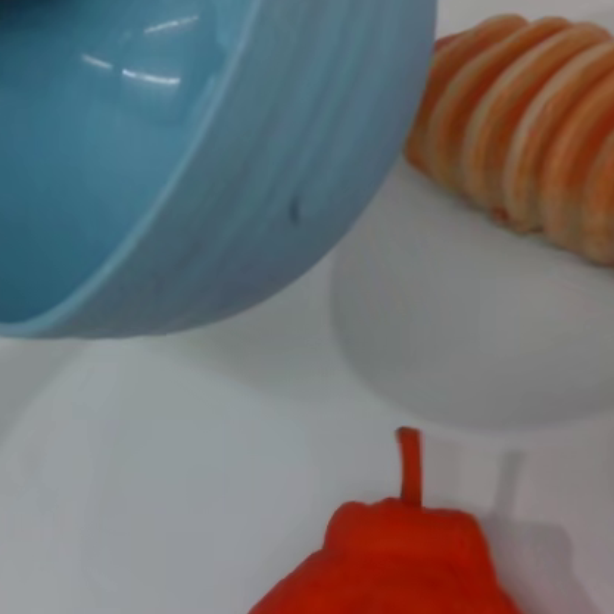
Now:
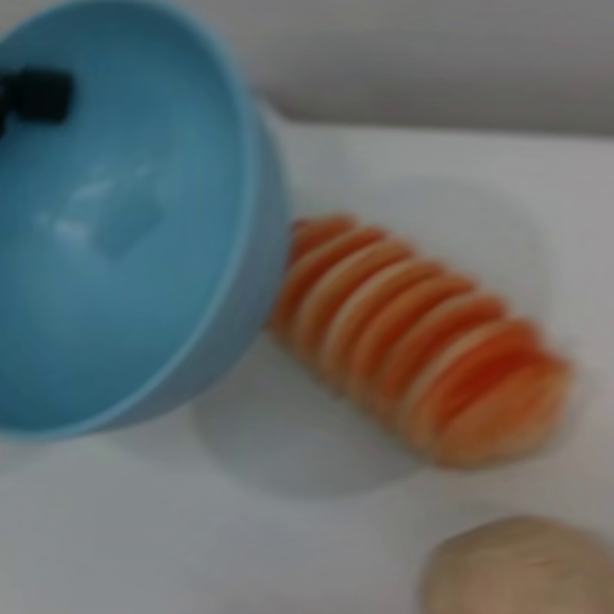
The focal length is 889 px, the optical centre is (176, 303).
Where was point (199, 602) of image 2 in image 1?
[369, 493]
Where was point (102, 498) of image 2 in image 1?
[238, 391]
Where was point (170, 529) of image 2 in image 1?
[323, 415]
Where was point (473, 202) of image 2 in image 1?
out of view
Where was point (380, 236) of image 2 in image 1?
[568, 25]
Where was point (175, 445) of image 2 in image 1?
[320, 322]
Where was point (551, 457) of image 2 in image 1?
out of view
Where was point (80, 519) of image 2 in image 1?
[214, 416]
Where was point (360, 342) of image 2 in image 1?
[558, 145]
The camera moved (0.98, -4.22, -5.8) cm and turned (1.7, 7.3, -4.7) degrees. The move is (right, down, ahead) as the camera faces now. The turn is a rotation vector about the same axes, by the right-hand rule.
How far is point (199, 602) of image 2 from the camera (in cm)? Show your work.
Same point in image 1: (369, 493)
Lens distortion: small
Without the rotation = (369, 493) rotated by (-1.7, -7.3, 4.7) degrees = (237, 528)
Disparity in y = 528 − 602 = -74 px
Pixels from centre = 528 − 303 = 225 px
Depth = (focal length × move down − pixels from centre × move ahead) / disparity = (889 × (-4.22) − 225 × (-5.8)) / (-74) = (-3751.58 − (-1305)) / (-74) = -2446.58 / (-74) = 33.1 cm
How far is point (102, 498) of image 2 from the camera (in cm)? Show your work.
Same point in image 1: (238, 391)
Lens distortion: small
Without the rotation = (238, 391) rotated by (-1.7, -7.3, 4.7) degrees = (116, 418)
Disparity in y = 418 − 498 = -80 px
Pixels from centre = 418 − 303 = 115 px
Depth = (focal length × move down − pixels from centre × move ahead) / disparity = (889 × (-4.22) − 115 × (-5.8)) / (-80) = (-3751.58 − (-667)) / (-80) = -3084.58 / (-80) = 38.6 cm
